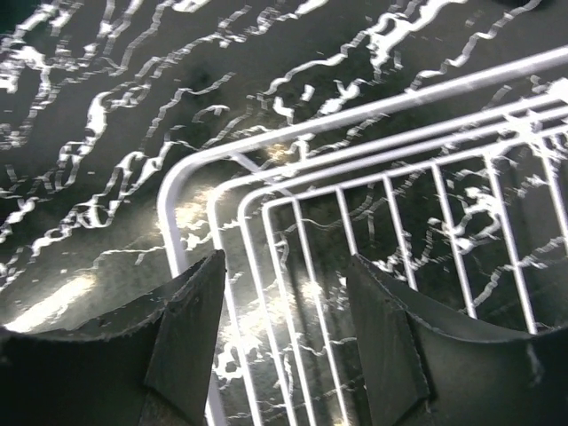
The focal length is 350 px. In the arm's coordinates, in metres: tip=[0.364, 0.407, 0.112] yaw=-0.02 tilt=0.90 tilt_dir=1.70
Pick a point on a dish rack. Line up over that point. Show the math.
Dish rack: at (287, 185)
Spot straight below the gripper: (311, 247)
Gap right in the picture ~ -0.016 m
Gap up in the picture ~ 0.043 m
Picture right, in the arm's axes = (cos(yaw), sin(yaw)) = (cos(-0.02), sin(-0.02)) = (1.000, -0.020)
Picture up, in the arm's axes = (-sin(yaw), cos(yaw)) = (0.020, 1.000)
Move = gap right * picture right + gap up * picture up = -0.016 * (1.000, -0.020) + 0.043 * (0.020, 1.000) = (-0.015, 0.043) m
Goal = tip + move = (0.364, 0.407) + (-0.015, 0.043) = (0.349, 0.450) m
Distance to move = sqrt((-0.015)**2 + 0.043**2) = 0.046 m
Lined up to begin with (within 0.02 m)? 0.046 >= 0.02, so no
